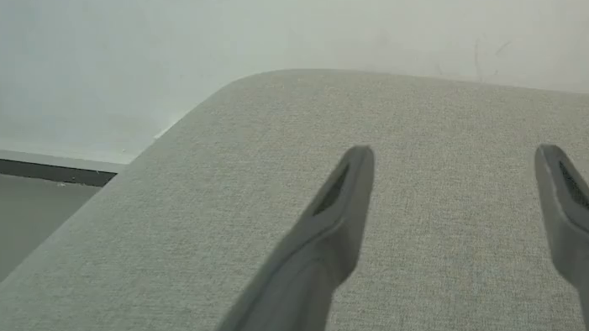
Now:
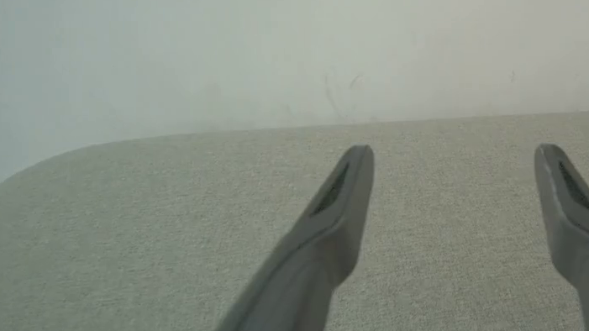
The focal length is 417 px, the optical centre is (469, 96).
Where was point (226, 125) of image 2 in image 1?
[386, 70]
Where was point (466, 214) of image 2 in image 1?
out of view
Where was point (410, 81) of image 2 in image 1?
[550, 55]
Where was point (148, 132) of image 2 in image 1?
[325, 66]
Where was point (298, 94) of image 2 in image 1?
[450, 52]
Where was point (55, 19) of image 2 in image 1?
out of view
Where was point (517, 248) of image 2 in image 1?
out of view
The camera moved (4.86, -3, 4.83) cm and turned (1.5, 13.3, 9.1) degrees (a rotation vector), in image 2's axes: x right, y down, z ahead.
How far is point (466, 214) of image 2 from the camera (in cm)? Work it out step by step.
Match in image 1: out of view, so can't triangulate
Depth by eye ≈ 29.9 cm
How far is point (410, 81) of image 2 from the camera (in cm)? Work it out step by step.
Match in image 1: (550, 55)
Lens distortion: small
Without the rotation = (550, 55) rotated by (-1.5, -13.3, -9.1) degrees = (446, 62)
Disparity in x = 446 - 410 = 36 px
Pixels from centre = 446 - 469 = -23 px
Depth = (focal length · move right - pixels from centre · move ahead) / disparity = (417 · 4.86 - (-23) · 4.83) / 36 = (2026.62 - (-111.09)) / 36 = 2137.71 / 36 = 59.4 cm
